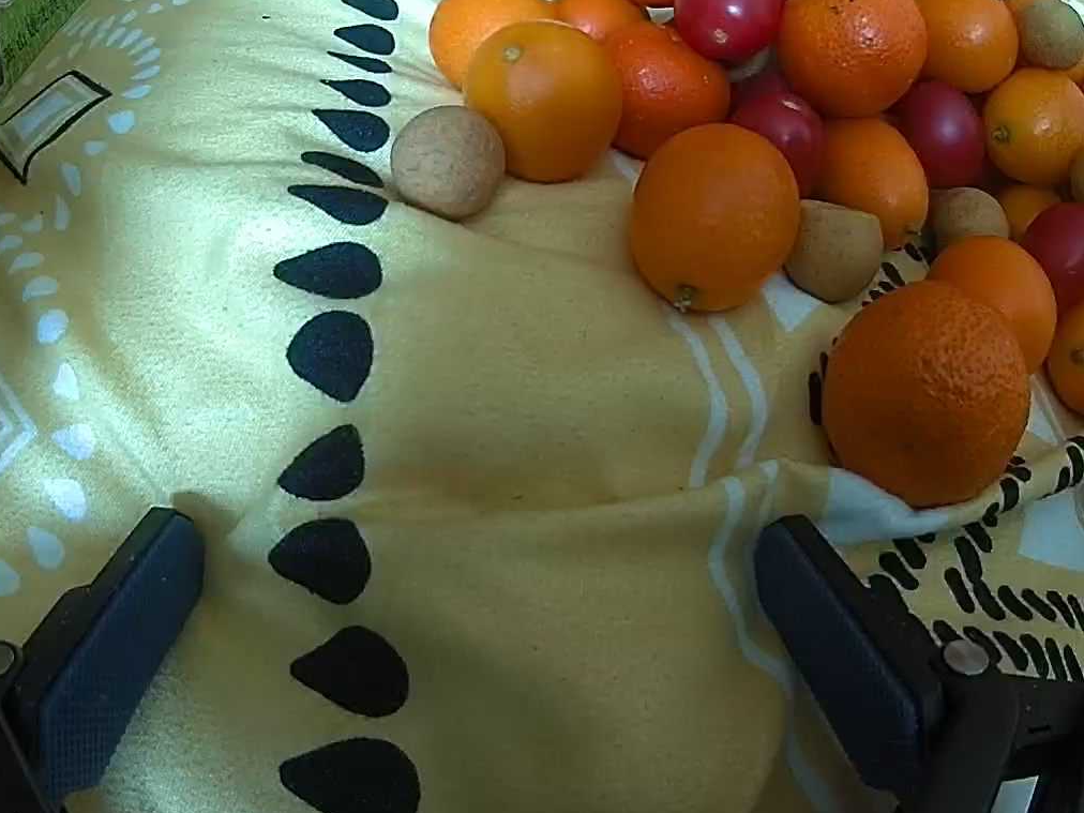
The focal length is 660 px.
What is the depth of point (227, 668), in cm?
7.1
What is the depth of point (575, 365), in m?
0.101
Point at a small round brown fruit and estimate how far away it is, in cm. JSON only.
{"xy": [446, 159], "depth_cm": 12.0}
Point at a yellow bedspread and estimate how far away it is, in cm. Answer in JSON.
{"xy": [482, 657], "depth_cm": 7.4}
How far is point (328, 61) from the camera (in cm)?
15.7
